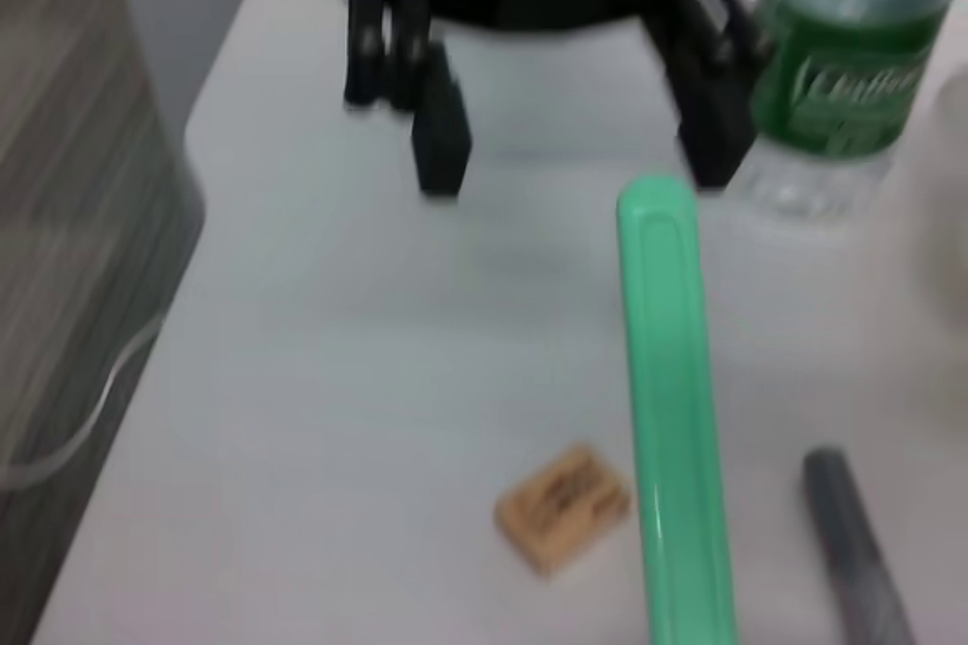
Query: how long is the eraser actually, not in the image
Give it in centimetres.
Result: 3.5
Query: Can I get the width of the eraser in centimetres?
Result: 2.3
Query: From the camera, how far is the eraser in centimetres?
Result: 27.4
